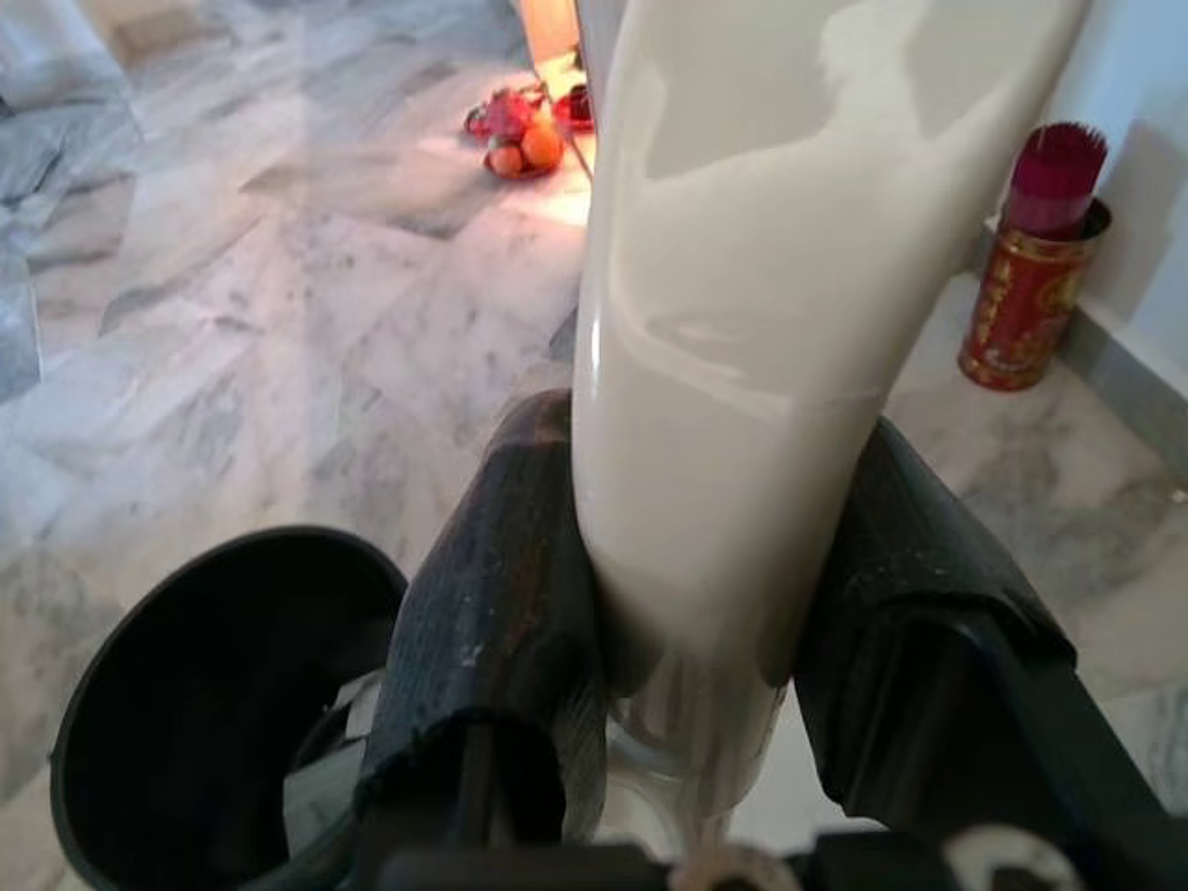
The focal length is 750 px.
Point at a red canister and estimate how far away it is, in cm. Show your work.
Location: (1033, 277)
Opposite edges: (986, 270), (1073, 306)
Size in pixels = sqrt((1073 - 986)^2 + (306 - 270)^2) = 94 px
True size ≈ 10.4 cm
Distance from the camera = focal length * true size / size in pixels = 750 * 10.4 / 94 = 83.0 cm
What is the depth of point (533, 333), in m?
1.150
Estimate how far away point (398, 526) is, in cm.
96.1
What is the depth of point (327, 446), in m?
1.067
